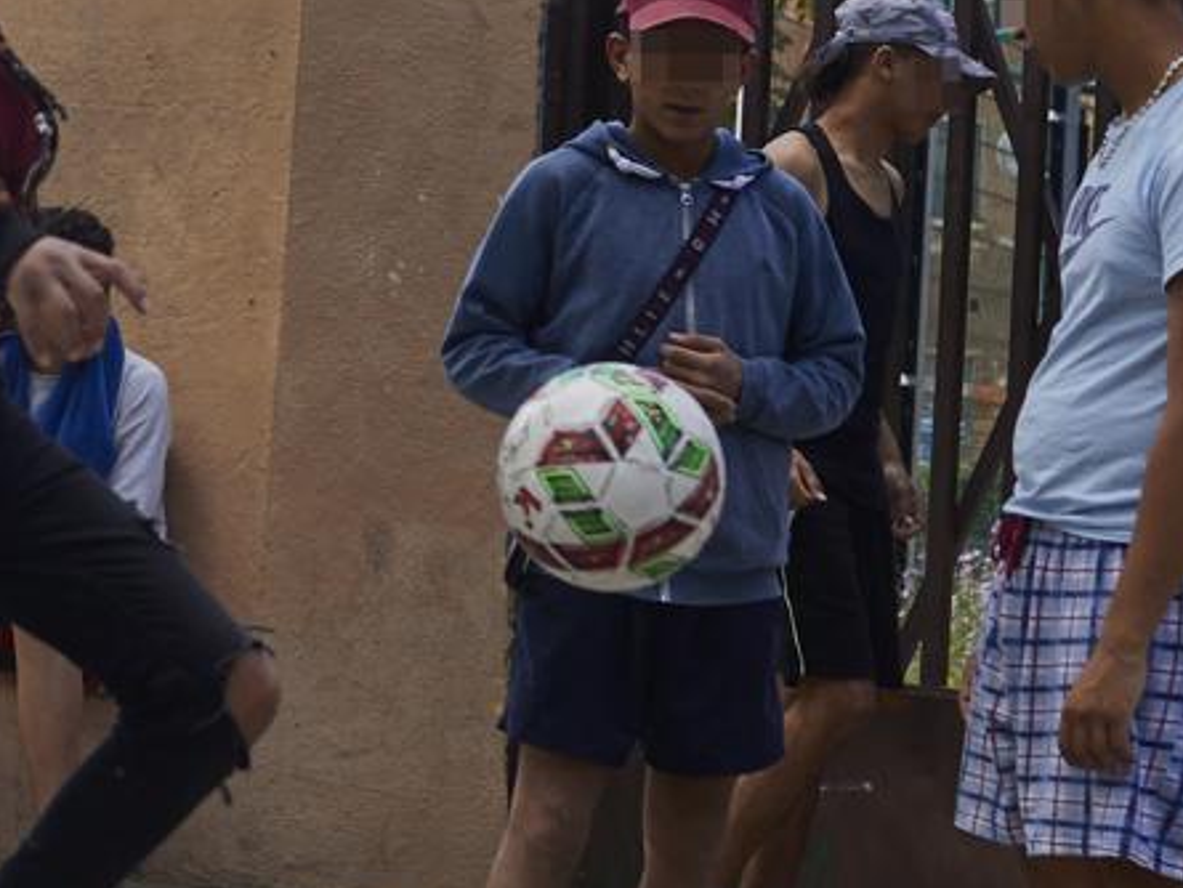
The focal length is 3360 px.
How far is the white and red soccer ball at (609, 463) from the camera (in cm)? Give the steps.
Endpoints: (608, 361), (608, 593)
Real size ≈ 31.3 cm
Size in pixels = 593 − 361 = 232 px
Depth = focal length × real size ÷ size in pixels = 3360 × 31.3 ÷ 232 = 453.3 cm
